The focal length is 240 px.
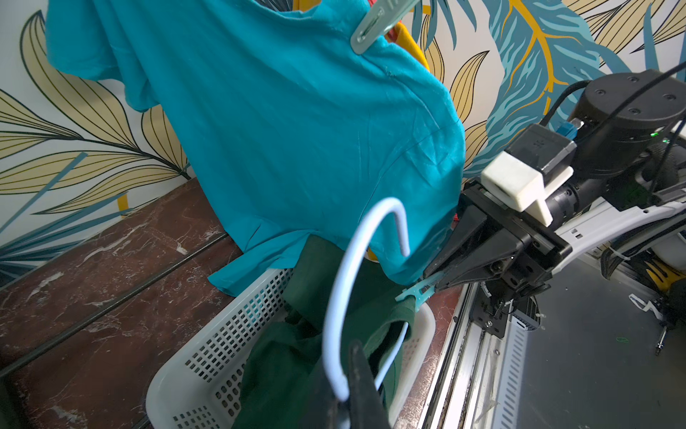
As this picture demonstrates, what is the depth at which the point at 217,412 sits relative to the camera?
1.176 feet

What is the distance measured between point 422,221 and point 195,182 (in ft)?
2.01

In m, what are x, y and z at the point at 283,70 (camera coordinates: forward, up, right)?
(0.215, 0.120, -0.053)

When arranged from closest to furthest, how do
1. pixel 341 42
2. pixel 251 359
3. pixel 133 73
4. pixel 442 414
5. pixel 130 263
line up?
pixel 341 42 < pixel 133 73 < pixel 251 359 < pixel 442 414 < pixel 130 263

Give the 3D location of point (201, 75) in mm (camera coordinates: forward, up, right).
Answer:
(276, 149, -163)

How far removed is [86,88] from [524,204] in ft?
2.11

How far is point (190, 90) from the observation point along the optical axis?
0.996 ft

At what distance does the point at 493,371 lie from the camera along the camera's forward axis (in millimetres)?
461

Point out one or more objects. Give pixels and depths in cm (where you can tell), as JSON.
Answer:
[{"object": "basket", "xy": [222, 351], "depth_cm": 37.1}, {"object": "hanger", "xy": [330, 316]}]

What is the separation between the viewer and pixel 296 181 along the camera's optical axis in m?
0.34

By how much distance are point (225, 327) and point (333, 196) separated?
0.25 metres

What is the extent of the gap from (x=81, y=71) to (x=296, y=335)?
416 millimetres

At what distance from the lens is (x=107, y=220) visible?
1.747ft

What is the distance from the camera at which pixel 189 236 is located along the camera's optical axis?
0.54m

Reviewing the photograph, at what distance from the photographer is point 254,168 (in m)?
0.37

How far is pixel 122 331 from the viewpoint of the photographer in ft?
1.34

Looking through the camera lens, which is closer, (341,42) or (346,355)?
(341,42)

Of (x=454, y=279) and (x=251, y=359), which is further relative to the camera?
(x=251, y=359)
